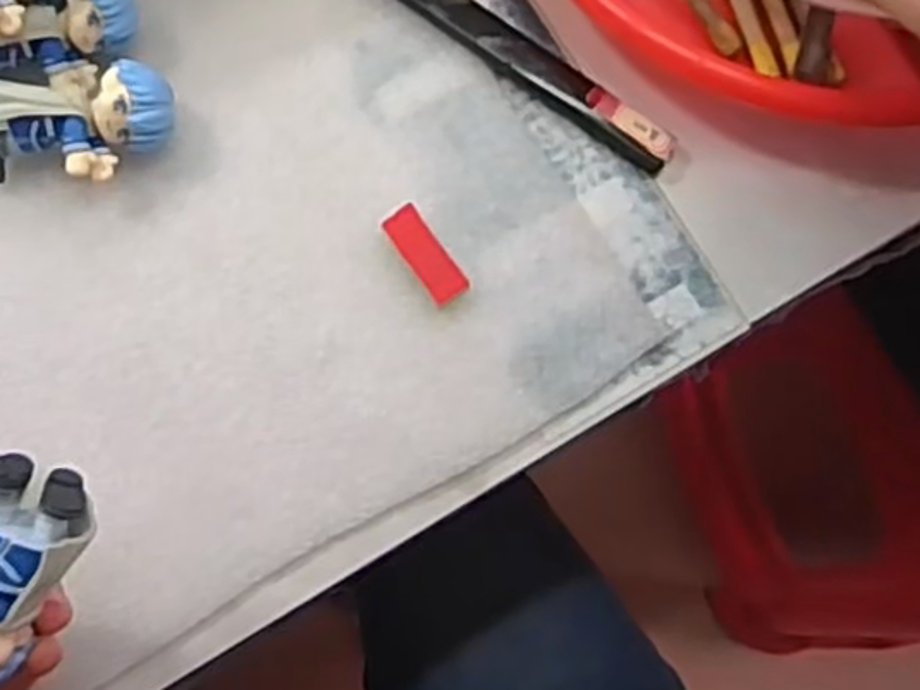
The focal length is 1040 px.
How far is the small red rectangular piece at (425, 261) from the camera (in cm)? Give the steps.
Opposite edges: (392, 212), (457, 300)
Real size ≈ 3.6 cm
Apparent size = sqrt((457 - 392)^2 + (300 - 212)^2) = 109 px
Depth = focal length * real size / apparent size = 1040 * 3.6 / 109 = 34.3 cm
